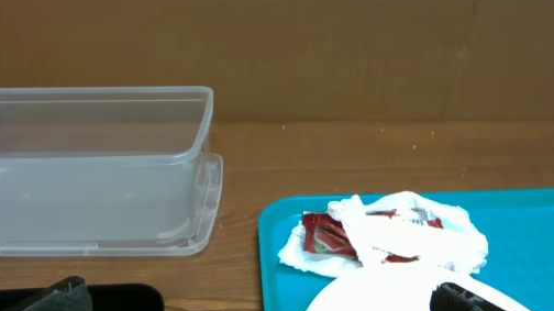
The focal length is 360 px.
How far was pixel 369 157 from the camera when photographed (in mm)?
514

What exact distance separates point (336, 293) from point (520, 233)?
0.768ft

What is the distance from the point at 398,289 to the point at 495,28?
0.483 meters

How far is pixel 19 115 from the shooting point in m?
0.444

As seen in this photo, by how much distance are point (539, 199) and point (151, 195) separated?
427mm

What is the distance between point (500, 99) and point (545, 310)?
43.8 centimetres

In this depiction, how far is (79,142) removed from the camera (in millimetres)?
467

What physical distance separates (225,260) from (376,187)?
0.709 feet

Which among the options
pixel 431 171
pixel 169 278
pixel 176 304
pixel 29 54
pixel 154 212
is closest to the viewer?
pixel 176 304

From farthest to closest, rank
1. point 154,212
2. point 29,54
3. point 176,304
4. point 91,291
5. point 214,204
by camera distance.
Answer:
point 29,54 → point 214,204 → point 154,212 → point 176,304 → point 91,291

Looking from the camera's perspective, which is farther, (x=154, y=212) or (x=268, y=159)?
(x=268, y=159)

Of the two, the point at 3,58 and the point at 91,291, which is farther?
the point at 3,58

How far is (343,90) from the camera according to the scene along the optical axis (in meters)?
0.603

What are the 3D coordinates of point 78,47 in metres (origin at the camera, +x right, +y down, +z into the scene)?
(-0.311, -0.168, 0.550)

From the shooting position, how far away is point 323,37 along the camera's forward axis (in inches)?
22.02

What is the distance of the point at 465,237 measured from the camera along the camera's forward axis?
0.315 m

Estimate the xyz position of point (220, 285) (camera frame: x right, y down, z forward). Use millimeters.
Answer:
(-49, 113, 303)

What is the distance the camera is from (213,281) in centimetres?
30.5

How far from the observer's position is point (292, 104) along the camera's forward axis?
611 millimetres

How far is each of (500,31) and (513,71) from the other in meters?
0.077

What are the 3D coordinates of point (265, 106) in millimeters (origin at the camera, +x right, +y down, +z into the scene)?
(-20, -83, 610)

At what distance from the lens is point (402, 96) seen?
0.613 metres

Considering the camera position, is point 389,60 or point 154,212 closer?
point 154,212
